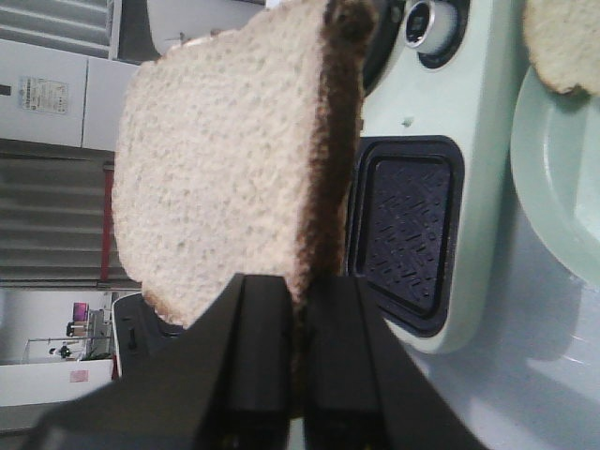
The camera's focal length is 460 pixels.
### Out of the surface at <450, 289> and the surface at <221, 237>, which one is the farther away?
the surface at <450, 289>

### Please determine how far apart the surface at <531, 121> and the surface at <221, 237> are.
23.7 centimetres

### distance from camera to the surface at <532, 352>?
30.7 centimetres

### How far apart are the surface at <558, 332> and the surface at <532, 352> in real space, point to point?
2.6 centimetres

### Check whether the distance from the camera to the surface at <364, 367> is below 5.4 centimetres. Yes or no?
no

